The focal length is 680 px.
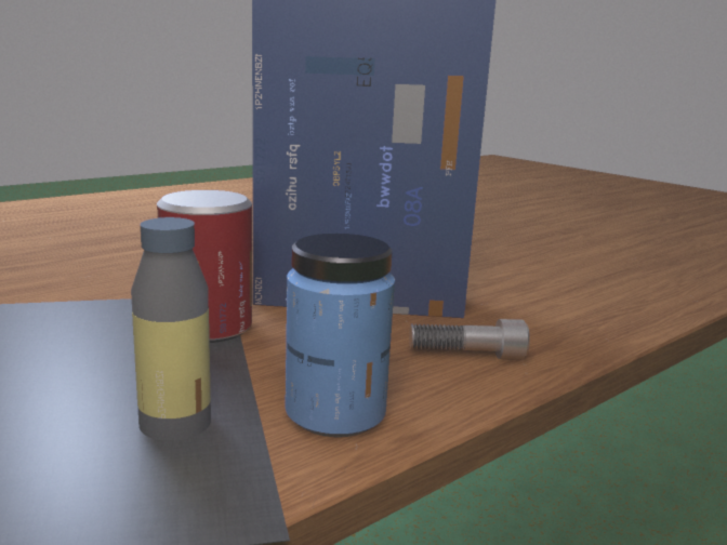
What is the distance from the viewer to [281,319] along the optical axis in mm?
592

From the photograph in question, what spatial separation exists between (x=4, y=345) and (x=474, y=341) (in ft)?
1.182

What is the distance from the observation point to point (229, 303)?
0.529m

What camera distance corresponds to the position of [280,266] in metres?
0.610

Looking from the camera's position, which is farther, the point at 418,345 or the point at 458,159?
the point at 458,159

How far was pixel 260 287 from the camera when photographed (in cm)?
61.6

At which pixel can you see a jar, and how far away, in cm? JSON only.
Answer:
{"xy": [339, 333], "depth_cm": 38.7}

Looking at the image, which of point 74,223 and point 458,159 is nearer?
point 458,159

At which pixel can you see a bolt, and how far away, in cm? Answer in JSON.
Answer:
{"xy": [475, 337], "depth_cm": 52.5}

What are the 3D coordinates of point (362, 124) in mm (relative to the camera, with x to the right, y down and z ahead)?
(-1, -123, 569)

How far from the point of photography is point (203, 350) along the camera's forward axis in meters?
0.396

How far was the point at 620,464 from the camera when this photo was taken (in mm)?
1670

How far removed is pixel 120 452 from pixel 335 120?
0.317m

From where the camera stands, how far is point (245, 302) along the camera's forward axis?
54.3 cm

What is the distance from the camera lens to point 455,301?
2.009 ft

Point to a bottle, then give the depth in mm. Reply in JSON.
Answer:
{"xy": [171, 333], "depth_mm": 378}

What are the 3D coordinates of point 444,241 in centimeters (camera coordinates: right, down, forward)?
(7.0, -2.7, 59.6)

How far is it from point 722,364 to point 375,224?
2.056 meters

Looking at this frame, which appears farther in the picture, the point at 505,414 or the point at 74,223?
the point at 74,223

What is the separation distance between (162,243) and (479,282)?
0.421m
